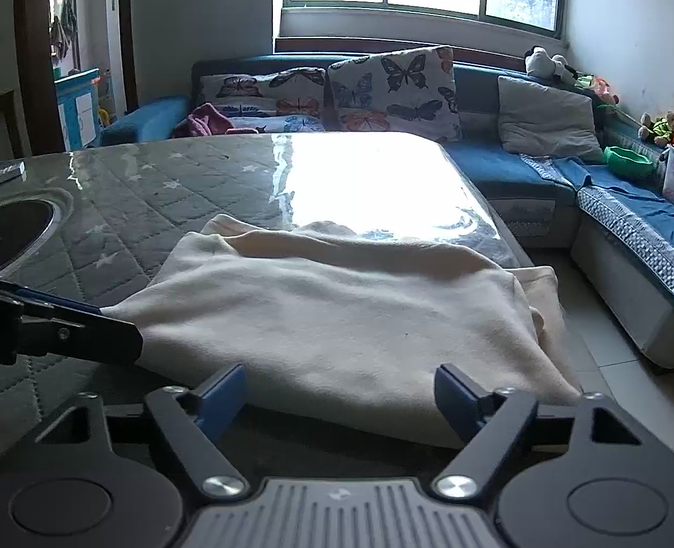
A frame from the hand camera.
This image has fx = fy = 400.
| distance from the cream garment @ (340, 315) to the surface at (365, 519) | 17cm |
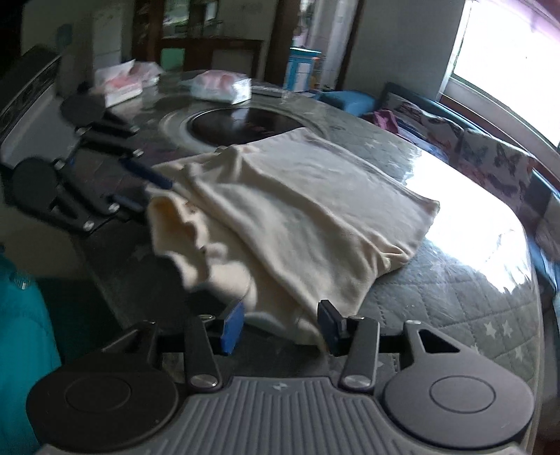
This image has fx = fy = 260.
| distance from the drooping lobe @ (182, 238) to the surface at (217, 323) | 13cm |
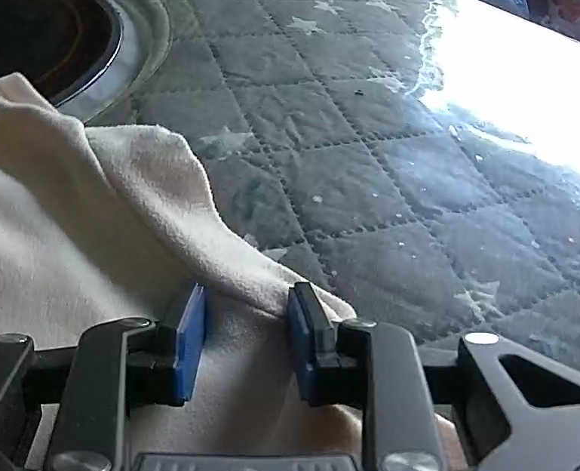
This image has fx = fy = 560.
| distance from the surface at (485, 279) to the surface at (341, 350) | 13cm |
